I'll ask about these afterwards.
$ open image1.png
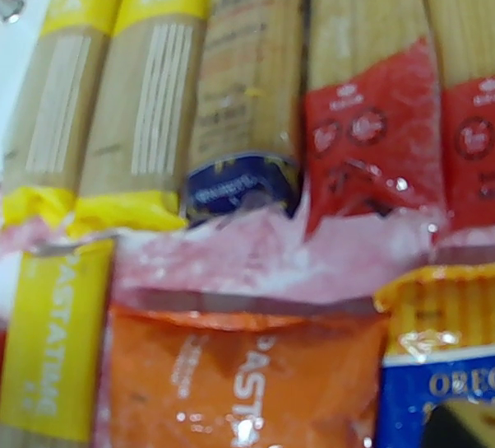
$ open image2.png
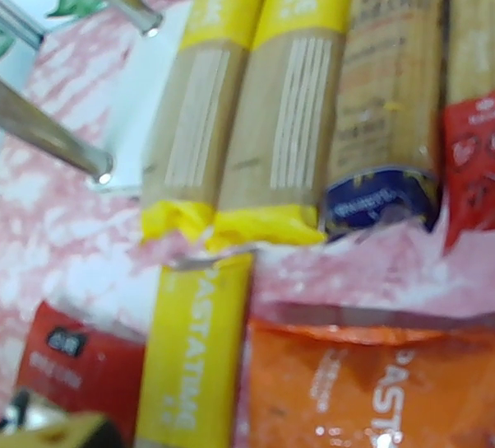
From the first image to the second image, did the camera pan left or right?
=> left
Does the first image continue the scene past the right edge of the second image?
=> yes
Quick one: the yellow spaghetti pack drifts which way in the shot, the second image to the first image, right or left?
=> left
